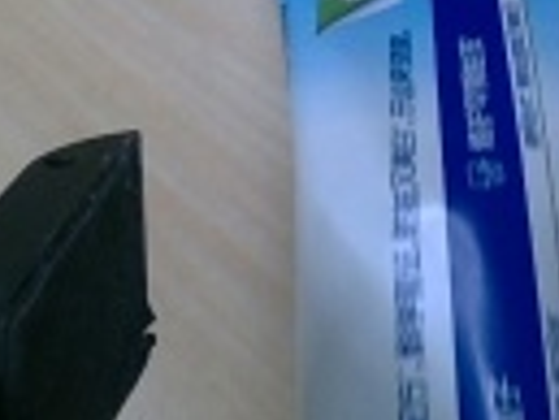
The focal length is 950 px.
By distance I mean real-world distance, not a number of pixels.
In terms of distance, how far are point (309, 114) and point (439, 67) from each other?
0.02 m

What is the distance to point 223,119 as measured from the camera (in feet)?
0.53

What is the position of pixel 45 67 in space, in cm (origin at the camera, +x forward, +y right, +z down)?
(17.1, -4.2, -2.6)

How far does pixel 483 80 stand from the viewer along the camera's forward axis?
0.458 feet

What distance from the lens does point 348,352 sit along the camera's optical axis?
0.428 feet

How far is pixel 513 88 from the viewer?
0.14 metres

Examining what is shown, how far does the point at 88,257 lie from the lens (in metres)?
0.08

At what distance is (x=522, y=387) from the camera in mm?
123

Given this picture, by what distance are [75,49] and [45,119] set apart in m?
0.01

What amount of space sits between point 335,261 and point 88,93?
0.06 metres

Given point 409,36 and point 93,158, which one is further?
point 409,36

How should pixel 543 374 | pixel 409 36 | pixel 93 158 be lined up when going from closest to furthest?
pixel 93 158 < pixel 543 374 < pixel 409 36

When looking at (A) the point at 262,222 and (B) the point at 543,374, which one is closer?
(B) the point at 543,374

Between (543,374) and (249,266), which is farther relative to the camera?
(249,266)

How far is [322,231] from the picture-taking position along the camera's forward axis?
0.14 m

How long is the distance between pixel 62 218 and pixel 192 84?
0.09 m

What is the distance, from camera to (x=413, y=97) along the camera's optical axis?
0.458 feet

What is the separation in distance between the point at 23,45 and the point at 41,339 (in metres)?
0.11

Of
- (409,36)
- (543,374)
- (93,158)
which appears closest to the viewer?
(93,158)

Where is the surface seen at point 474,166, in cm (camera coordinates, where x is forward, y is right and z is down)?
(13.3, 2.8, -0.6)

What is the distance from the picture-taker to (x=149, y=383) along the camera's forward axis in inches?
5.83

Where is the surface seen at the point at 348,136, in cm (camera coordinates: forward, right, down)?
(14.0, 1.0, -1.1)
